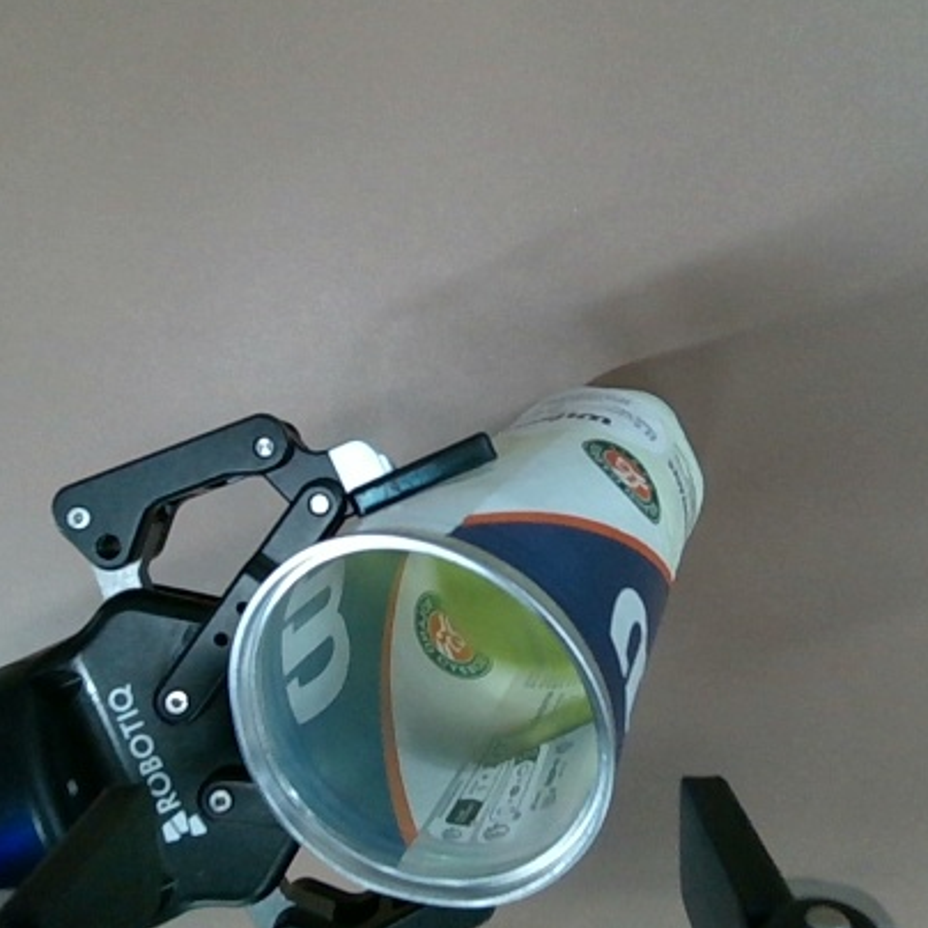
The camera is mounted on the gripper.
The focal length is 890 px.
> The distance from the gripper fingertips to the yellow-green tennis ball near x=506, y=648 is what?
roughly 38mm
